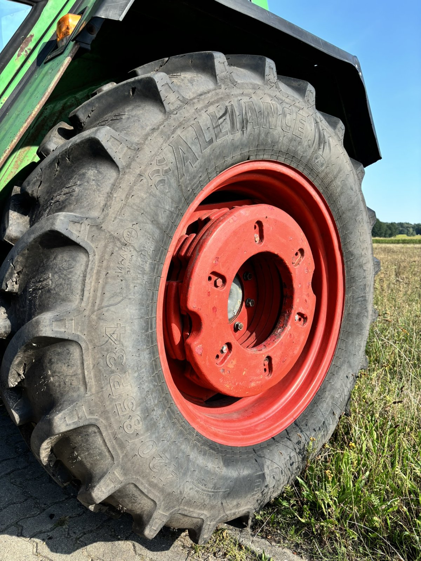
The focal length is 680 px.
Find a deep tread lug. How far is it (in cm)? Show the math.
Position in the image: (126, 98)
Edges: (69, 117), (173, 86)
Span in pixels = sqrt((173 - 69)^2 + (117 - 86)^2) = 109 px
Actual span: about 32.2 cm
Distance = focal length * actual span / span in pixels = 680 * 32.2 / 109 = 200.9 cm
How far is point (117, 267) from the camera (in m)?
1.858
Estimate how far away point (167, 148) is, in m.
1.968
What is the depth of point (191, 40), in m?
2.357
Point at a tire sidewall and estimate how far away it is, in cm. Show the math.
Position in the image: (138, 286)
Edges: (182, 512), (246, 84)
Span in pixels = sqrt((246 - 182)^2 + (512 - 84)^2) = 433 px
Actual span: about 129.6 cm
Distance = focal length * actual span / span in pixels = 680 * 129.6 / 433 = 203.5 cm
